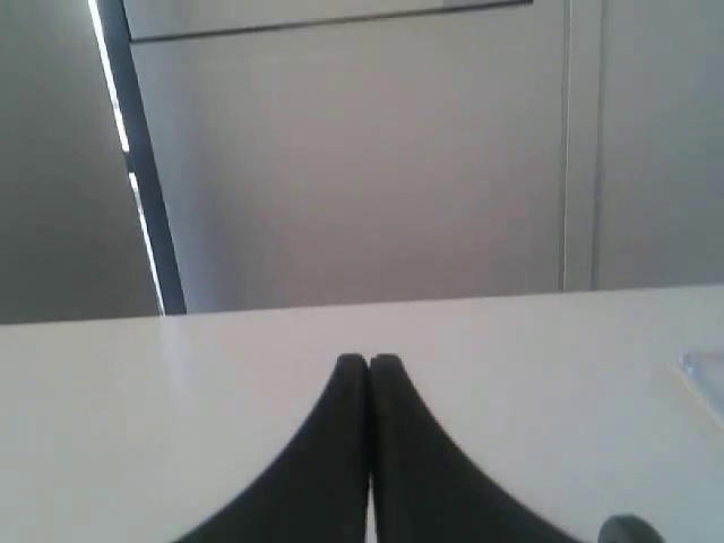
What's the additional depth of the surface at 96,198 compared with the surface at 638,386? Roughly is fine.
0.53m.
How far from the camera would you say the surface at 261,181 is? Roughly is fine.
1.06m.
For the surface at 363,160 and the surface at 273,446, whose distance to the camera is larger?
The surface at 363,160.
I need to know: is the surface at 364,283 over 0.4m from the camera?
Yes.
distance from camera to the surface at 277,78? Roughly is fine.
1.00m.
Let me check the distance from the surface at 364,283 to the surface at 273,446. Roughly is fine.
0.65m.
